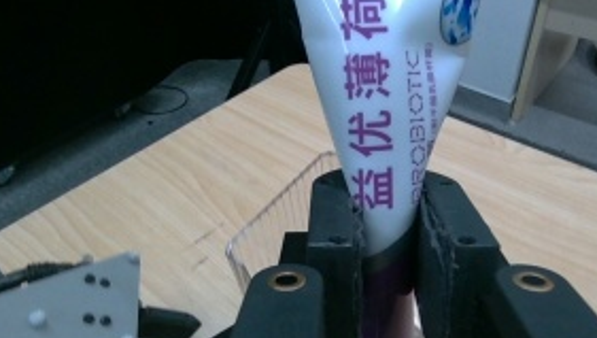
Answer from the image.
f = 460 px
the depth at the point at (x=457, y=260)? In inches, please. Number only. 2.8
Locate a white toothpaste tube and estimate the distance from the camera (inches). (x=381, y=73), 3.1 inches
